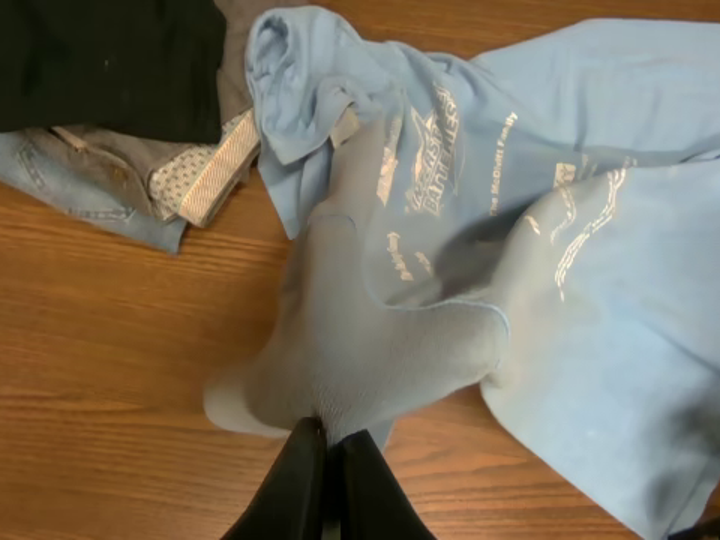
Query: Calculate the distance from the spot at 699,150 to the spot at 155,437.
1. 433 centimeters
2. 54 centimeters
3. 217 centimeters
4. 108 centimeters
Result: 2
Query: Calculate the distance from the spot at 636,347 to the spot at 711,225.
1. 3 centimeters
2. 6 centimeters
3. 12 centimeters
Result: 3
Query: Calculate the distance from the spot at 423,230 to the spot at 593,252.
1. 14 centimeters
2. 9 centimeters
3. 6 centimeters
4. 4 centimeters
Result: 1
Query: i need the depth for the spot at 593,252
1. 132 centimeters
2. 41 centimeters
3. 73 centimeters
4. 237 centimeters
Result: 2
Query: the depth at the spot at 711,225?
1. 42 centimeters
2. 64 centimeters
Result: 1
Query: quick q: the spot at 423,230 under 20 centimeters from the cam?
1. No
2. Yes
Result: 1
